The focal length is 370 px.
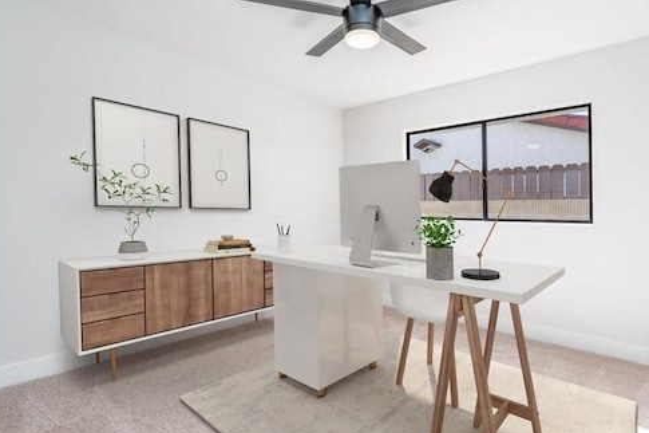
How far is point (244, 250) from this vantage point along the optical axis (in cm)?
336

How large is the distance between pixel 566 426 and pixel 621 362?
4.37 ft

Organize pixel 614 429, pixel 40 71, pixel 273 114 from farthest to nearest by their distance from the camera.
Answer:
pixel 273 114
pixel 40 71
pixel 614 429

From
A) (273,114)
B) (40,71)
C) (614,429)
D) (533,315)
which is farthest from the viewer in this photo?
(273,114)

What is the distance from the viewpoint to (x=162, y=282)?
2.82 meters

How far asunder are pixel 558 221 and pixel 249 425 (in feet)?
10.1

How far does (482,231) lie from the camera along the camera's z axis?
374 centimetres

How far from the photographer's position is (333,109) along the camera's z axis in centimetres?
491

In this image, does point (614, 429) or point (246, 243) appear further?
point (246, 243)

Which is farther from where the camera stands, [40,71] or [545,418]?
[40,71]

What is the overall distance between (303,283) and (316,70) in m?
2.27

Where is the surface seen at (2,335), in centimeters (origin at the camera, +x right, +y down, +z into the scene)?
(-215, 80, 263)

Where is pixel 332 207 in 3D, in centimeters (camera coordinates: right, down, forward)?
(13, -12, 487)

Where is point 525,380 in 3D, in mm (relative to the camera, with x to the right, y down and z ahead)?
(1024, 829, 1791)

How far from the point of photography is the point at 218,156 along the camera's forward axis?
366cm

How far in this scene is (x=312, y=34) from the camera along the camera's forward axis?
293cm

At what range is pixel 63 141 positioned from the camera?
2.84 meters

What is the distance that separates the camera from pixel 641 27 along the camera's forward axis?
2.61 metres

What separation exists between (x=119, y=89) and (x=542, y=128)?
3774 mm

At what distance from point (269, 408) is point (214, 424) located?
12.6 inches

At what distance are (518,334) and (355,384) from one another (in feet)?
3.90

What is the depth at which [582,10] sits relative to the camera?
2.45 metres

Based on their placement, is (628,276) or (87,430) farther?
(628,276)
